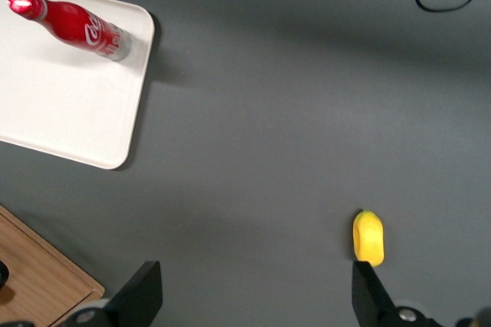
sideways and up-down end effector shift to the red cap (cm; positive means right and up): -25.4, 18.9
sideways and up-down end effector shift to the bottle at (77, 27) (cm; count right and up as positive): -23.6, 18.1
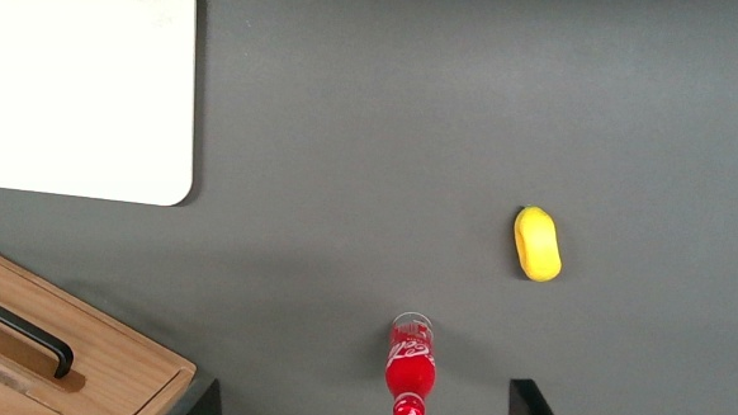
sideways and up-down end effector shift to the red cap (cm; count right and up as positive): 2.4, -14.6
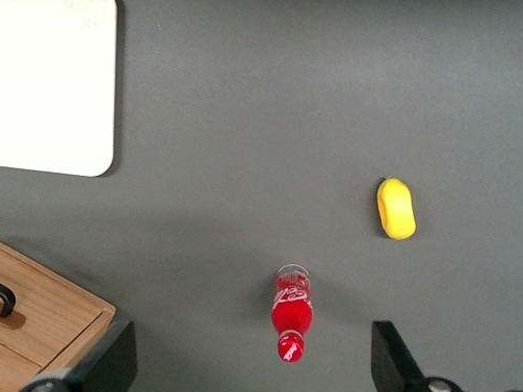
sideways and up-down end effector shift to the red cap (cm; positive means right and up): 2.7, -14.3
